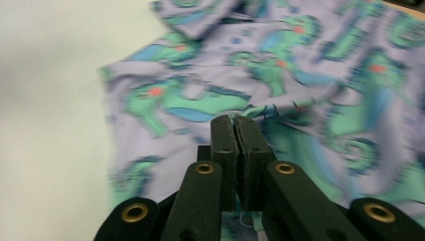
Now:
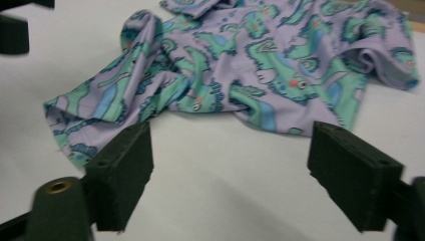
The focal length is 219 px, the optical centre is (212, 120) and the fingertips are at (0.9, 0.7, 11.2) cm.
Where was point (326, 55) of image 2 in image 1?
[393, 149]
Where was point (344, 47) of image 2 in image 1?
[423, 128]
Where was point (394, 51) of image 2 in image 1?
out of view
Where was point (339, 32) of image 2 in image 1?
[418, 90]
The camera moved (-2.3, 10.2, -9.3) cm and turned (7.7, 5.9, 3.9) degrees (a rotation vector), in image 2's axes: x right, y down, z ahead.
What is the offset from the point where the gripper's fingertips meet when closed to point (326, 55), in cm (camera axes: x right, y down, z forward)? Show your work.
Match in image 1: (393, 149)
Lens distortion: small
Without the rotation = (393, 149) rotated by (-7.7, -5.9, -3.9) degrees = (364, 165)
Parallax in y = 165 - 55 = 110 px
Pixels from centre = 165 - 120 = 45 px
Depth = (focal length * move down - pixels from centre * move ahead) / parallax = (219 * 10.2 - 45 * (-9.3)) / 110 = (2233.8 - (-418.5)) / 110 = 2652.3 / 110 = 24.1 cm
Right of the camera ~ 12.7 cm
Down from the camera ~ -7.2 cm
From the fingertips = (right, down, depth) - fingertips = (12.7, -7.2, 24.1) - (0.9, 0.7, 11.2) = (11.8, -7.9, 12.9) cm
Between the fingers? no
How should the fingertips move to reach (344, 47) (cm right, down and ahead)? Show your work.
Match in image 1: (423, 128)
Lens distortion: small
Without the rotation = (423, 128) rotated by (-7.7, -5.9, -3.9) degrees = (386, 143)
Parallax in y = 143 - 47 = 96 px
Pixels from centre = 143 - 120 = 23 px
Depth = (focal length * move down - pixels from centre * move ahead) / parallax = (219 * 10.2 - 23 * (-9.3)) / 96 = (2233.8 - (-213.9)) / 96 = 2447.7 / 96 = 25.5 cm
Right of the camera ~ 15.6 cm
Down from the camera ~ -8.5 cm
From the fingertips = (right, down, depth) - fingertips = (15.6, -8.5, 25.5) - (0.9, 0.7, 11.2) = (14.7, -9.2, 14.3) cm
Between the fingers? no
